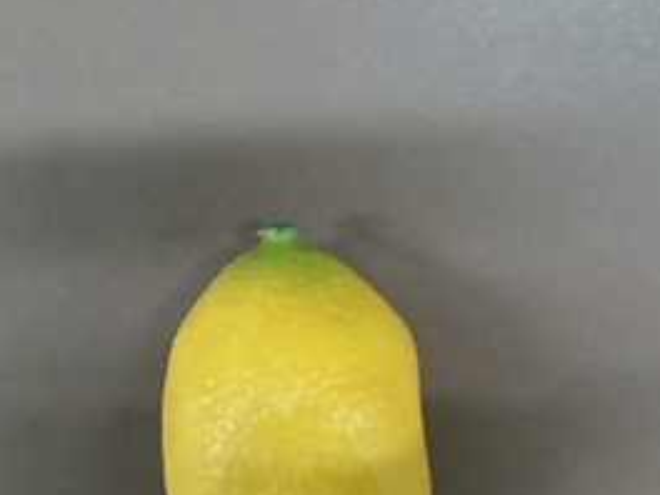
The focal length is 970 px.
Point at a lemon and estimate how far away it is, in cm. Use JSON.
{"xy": [296, 433], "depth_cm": 20.4}
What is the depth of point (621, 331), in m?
0.250
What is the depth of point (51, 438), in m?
0.257
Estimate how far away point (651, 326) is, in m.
0.250
